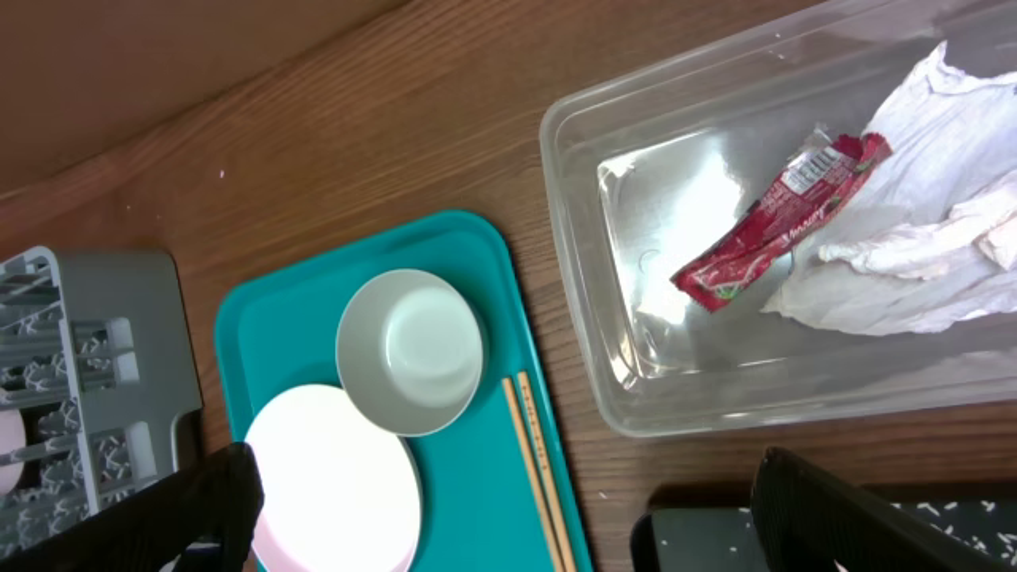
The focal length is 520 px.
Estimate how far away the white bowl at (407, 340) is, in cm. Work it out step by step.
Actual span ≈ 12.3 cm
Edge pixels: (410, 270), (410, 436)
Span in the image = 436 - 270 = 166 px
Depth = focal length · actual span / span in the image = 520 · 12.3 / 166 = 38.5 cm
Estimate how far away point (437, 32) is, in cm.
42.3
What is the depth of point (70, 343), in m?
0.42
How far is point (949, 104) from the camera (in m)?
0.29
